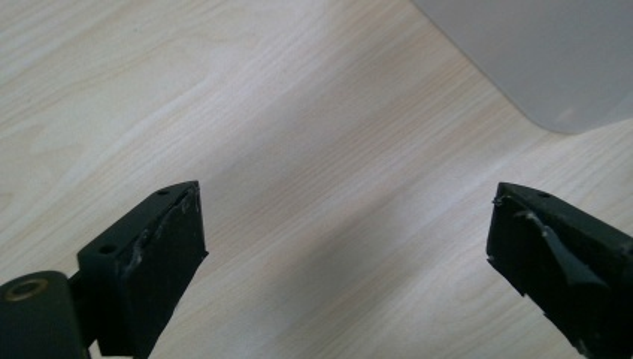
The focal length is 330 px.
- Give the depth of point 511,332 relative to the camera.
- Close to 14.8 centimeters.
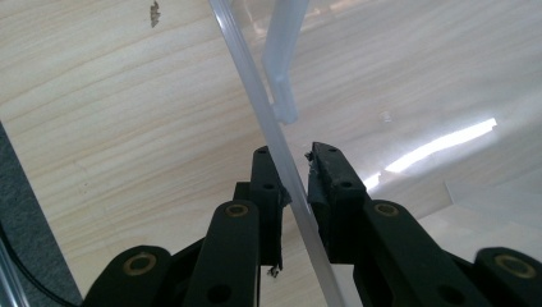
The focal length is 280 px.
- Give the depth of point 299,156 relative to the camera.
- Close to 17.2 centimeters.
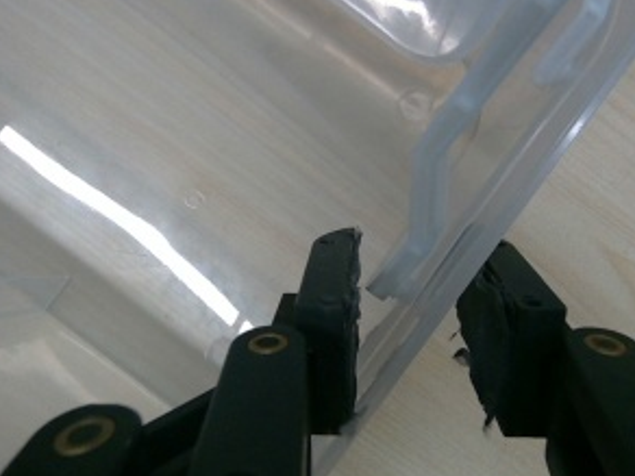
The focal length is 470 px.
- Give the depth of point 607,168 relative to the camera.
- Close to 18.0 centimeters.
